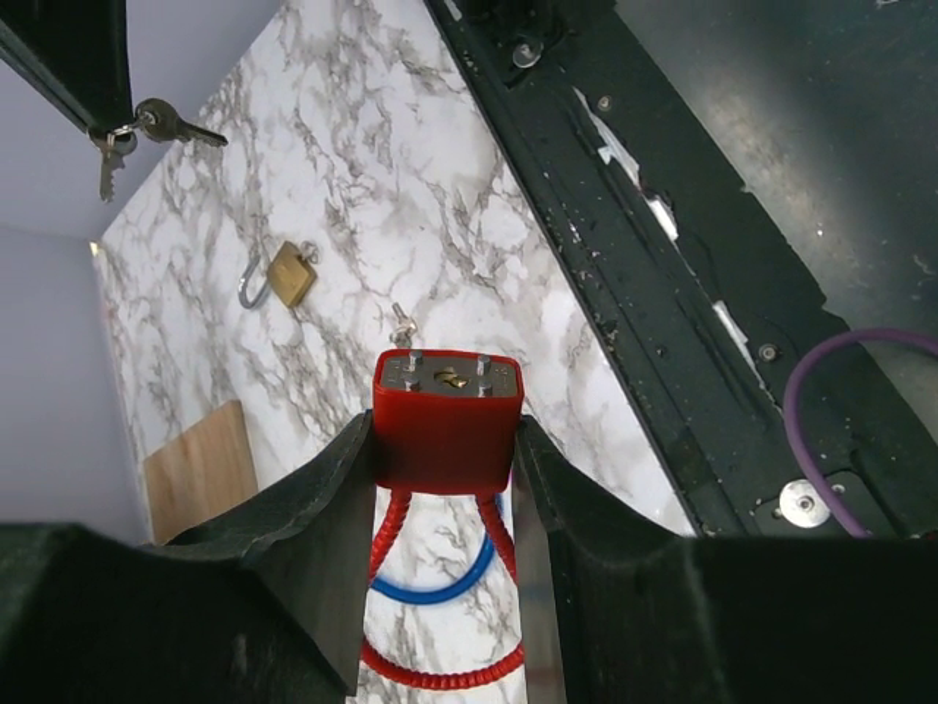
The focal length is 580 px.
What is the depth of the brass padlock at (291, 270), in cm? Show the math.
Real span ≈ 5.6 cm
Endpoints: (276, 294), (302, 256)
Apparent span = √((302 − 276)² + (294 − 256)²) = 46 px
Distance = focal length × real span / apparent span = 580 × 5.6 / 46 = 70.6 cm
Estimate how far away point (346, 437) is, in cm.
12.5
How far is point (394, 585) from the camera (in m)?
0.552
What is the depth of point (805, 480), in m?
0.367
